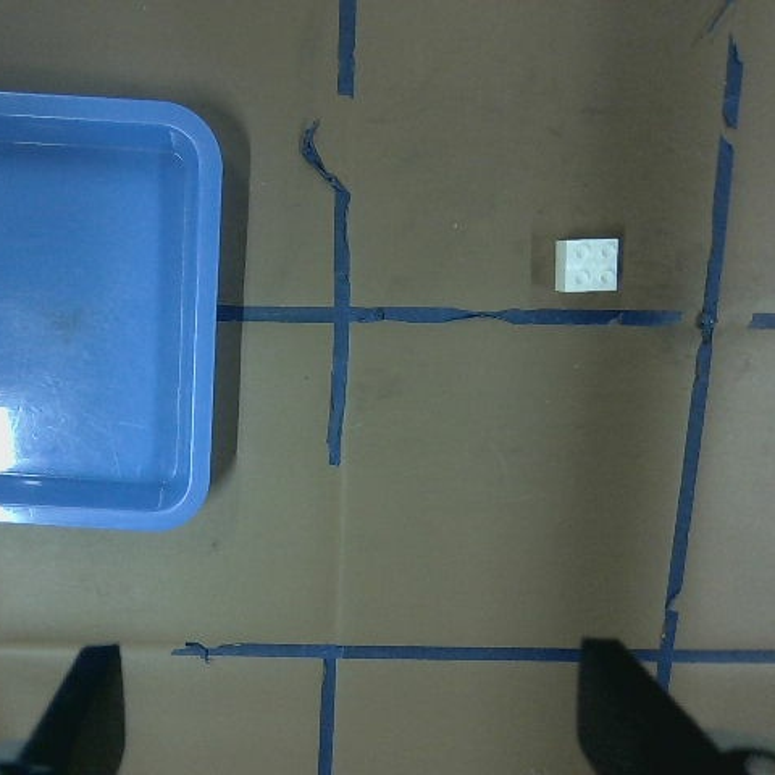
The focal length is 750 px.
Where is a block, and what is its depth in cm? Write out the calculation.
Position in the image: (586, 262)
Opposite edges: (556, 265), (617, 265)
Size in pixels = 617 − 556 = 61 px
Physical size ≈ 3.6 cm
Distance from the camera = focal length × physical size / size in pixels = 750 × 3.6 / 61 = 44.3 cm
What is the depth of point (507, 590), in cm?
52.1
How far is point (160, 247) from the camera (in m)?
0.478
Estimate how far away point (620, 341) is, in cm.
48.9
